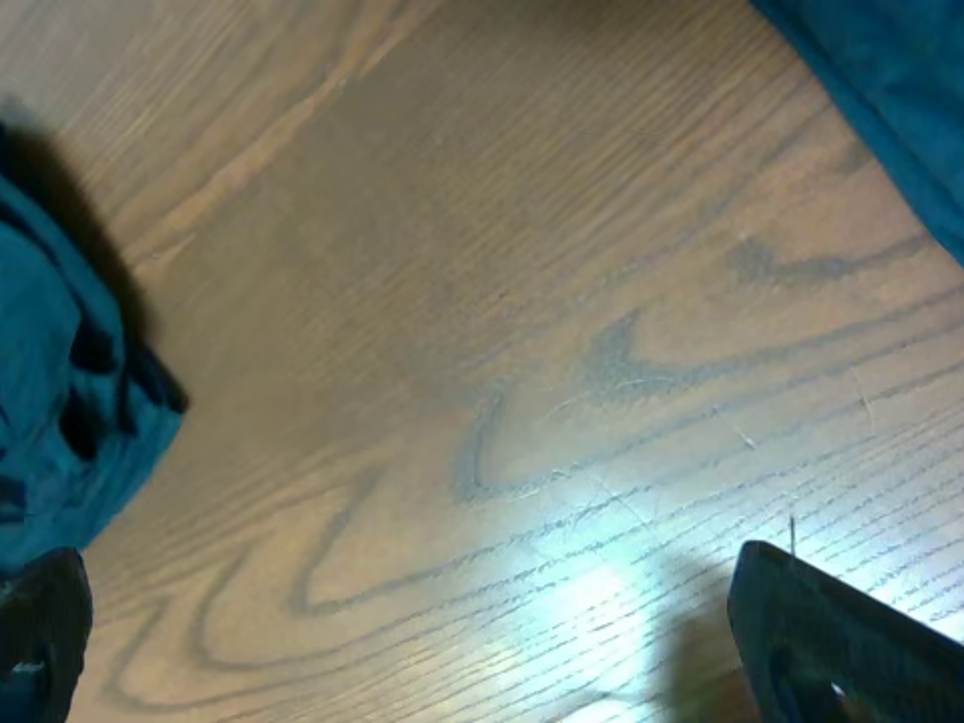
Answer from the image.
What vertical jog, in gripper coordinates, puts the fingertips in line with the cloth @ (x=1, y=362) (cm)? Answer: Down: 11.4 cm
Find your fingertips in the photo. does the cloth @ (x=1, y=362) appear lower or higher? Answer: Higher
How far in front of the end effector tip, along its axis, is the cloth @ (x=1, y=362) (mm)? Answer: Around 326 mm
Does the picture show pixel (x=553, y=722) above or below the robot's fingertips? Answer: Below
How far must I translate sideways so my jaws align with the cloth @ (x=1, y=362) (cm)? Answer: Left: 27.7 cm
